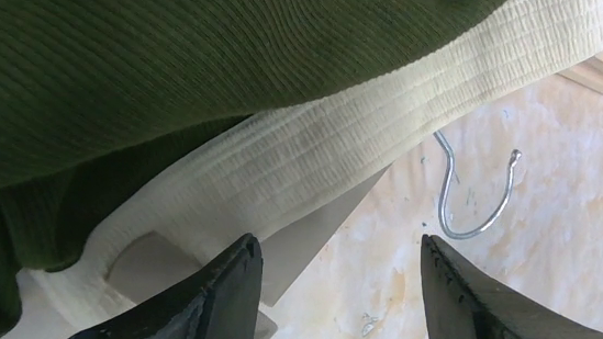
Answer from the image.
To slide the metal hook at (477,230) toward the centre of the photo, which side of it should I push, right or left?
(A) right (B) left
(A)
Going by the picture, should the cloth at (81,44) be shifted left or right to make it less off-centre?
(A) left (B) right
(B)
